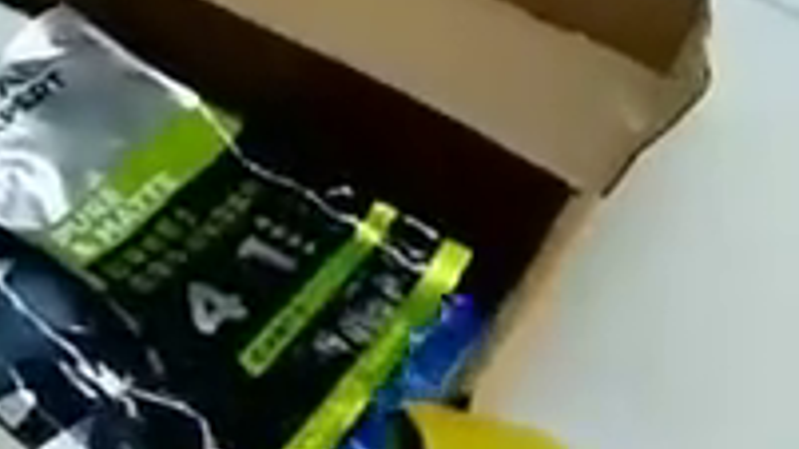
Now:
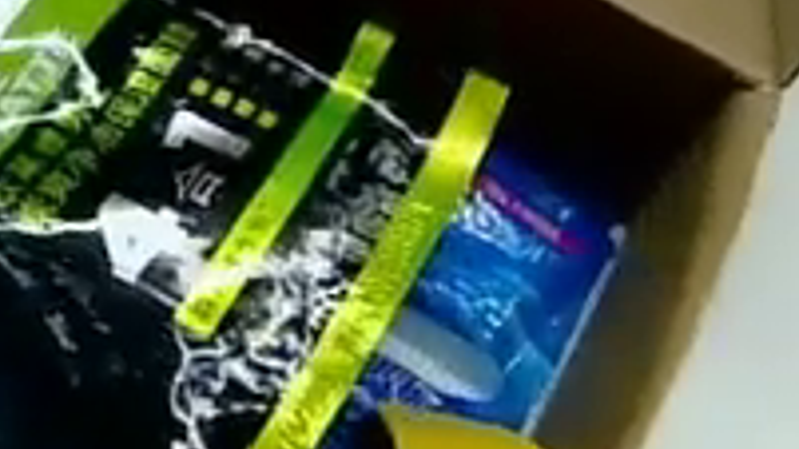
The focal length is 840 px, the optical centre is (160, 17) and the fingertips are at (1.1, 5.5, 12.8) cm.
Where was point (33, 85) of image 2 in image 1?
[143, 204]
